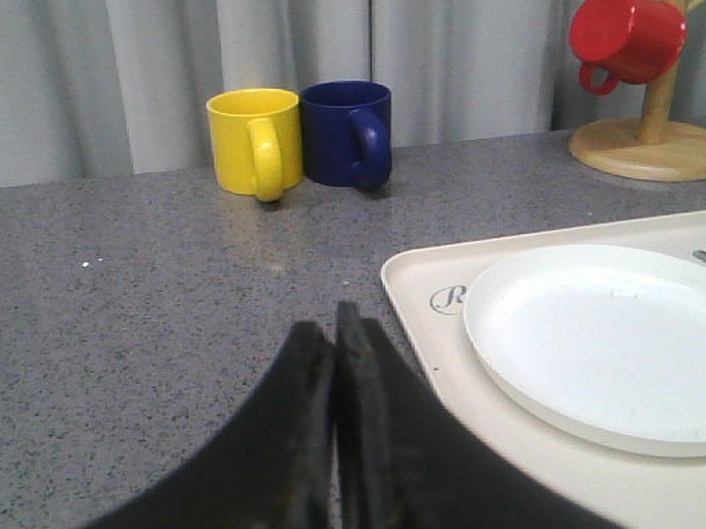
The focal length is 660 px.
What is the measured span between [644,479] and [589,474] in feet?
0.081

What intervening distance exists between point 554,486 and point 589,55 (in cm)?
39.5

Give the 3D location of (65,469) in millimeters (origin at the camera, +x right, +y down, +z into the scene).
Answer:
(-147, 104, 344)

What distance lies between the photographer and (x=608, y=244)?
0.516 m

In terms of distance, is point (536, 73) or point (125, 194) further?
point (536, 73)

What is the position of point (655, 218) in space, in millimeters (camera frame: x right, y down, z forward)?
(237, -37, 528)

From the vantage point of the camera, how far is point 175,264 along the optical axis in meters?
0.517

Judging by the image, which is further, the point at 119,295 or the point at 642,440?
the point at 119,295

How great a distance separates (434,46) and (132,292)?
0.402 m

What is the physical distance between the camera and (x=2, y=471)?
0.344 metres

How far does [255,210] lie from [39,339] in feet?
0.718

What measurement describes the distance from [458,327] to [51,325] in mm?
275

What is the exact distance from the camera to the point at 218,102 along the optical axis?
0.628m

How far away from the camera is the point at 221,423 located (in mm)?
366

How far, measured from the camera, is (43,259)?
53.2 cm

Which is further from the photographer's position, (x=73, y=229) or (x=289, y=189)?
(x=289, y=189)

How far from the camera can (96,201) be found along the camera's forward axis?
2.057ft

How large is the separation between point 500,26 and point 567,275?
0.326m

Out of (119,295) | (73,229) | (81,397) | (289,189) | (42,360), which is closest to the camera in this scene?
(81,397)

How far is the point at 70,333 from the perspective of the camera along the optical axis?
444 millimetres

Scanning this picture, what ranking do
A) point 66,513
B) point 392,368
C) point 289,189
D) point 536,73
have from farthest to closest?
1. point 536,73
2. point 289,189
3. point 66,513
4. point 392,368

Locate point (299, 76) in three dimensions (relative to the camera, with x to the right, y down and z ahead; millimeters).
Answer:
(-57, -201, 690)

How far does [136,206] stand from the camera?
0.611 m
